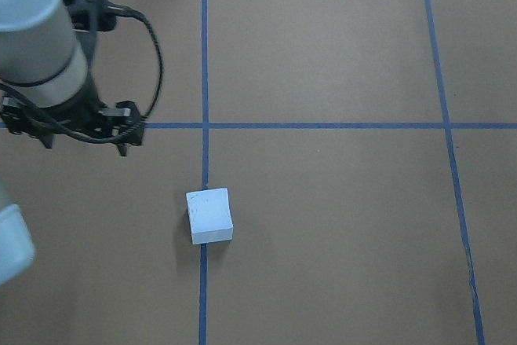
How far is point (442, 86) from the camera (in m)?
0.93
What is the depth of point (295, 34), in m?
0.97
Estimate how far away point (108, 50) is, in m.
0.95
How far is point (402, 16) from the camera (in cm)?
98.3
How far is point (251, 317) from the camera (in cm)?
79.2
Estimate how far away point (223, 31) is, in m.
0.97
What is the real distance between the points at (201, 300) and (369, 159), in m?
0.35
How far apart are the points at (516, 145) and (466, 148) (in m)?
0.08
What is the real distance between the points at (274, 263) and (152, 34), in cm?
45.6
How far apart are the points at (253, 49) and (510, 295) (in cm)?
56.1
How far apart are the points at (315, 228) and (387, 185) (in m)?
0.14
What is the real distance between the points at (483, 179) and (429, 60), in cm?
22.8
